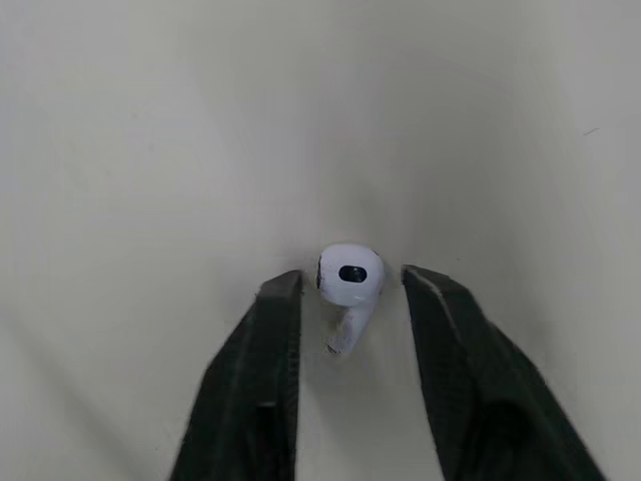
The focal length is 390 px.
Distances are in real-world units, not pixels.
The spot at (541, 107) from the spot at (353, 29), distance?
4.8 cm
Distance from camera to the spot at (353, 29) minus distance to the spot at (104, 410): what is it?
-2.6 cm
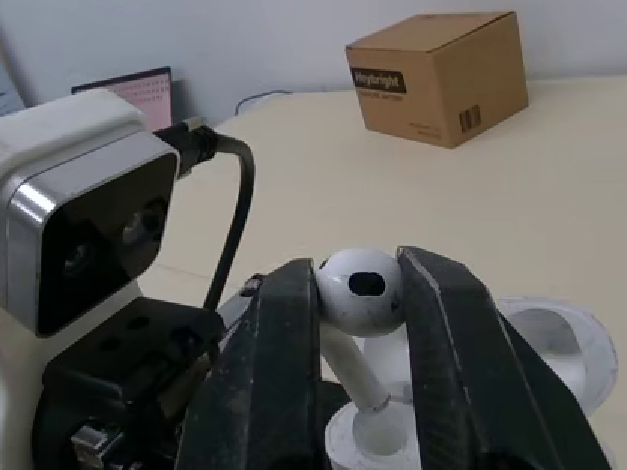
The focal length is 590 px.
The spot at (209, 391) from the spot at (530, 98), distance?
58.9 cm
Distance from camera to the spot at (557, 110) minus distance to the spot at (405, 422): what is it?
42.9 cm
